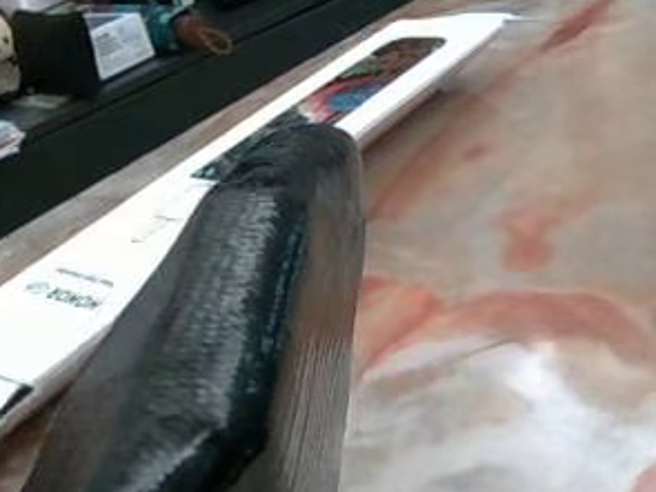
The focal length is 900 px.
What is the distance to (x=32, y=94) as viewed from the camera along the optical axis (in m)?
1.232

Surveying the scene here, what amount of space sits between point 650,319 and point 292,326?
207 mm

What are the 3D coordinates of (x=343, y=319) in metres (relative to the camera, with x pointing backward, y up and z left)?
(-0.086, -0.007, -0.002)

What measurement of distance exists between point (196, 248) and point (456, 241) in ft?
0.824

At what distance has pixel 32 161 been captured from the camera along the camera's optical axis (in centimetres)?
109.9

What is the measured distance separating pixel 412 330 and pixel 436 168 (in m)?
0.108

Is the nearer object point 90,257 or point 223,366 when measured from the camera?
point 223,366

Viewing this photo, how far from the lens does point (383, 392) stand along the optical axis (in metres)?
0.257

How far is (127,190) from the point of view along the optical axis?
44.4cm

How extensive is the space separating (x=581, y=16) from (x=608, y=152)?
0.164 metres

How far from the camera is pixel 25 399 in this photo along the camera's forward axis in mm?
257

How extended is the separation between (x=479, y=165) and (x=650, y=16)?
0.530ft

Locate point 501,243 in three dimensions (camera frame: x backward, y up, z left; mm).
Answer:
(-304, 1, -59)

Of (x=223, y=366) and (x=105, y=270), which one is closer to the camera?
(x=223, y=366)

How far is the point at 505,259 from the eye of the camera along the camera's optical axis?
0.969 ft

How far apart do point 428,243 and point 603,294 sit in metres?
0.074

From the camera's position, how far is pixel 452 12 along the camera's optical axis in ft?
1.795

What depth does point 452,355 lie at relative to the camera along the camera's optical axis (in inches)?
10.31

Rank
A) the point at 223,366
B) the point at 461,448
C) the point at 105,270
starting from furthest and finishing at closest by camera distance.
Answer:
1. the point at 105,270
2. the point at 461,448
3. the point at 223,366

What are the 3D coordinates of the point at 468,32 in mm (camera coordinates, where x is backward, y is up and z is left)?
(-390, 93, -61)

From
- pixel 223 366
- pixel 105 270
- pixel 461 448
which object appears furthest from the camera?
pixel 105 270

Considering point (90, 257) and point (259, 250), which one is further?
point (90, 257)

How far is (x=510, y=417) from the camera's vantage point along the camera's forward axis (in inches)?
9.14
